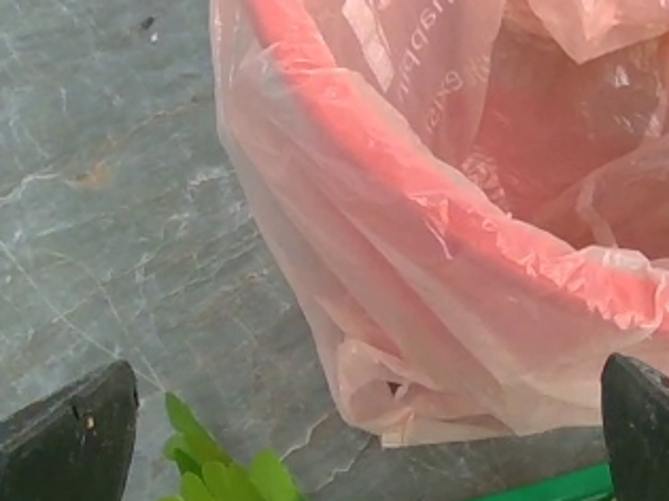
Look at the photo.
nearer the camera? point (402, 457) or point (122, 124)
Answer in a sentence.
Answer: Point (402, 457) is closer.
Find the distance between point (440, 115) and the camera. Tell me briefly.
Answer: About 37.6 cm from the camera.
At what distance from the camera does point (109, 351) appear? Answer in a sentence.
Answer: That's 38.8 cm.
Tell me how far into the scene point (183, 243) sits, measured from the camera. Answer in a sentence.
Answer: Its depth is about 41.5 cm.
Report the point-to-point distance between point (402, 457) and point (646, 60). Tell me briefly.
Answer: Approximately 20.1 cm.
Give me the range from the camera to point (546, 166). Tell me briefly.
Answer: Looks like 38.3 cm.
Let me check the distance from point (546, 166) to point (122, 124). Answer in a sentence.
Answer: They're about 21.9 cm apart.
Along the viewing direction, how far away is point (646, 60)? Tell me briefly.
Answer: Maybe 33.4 cm.
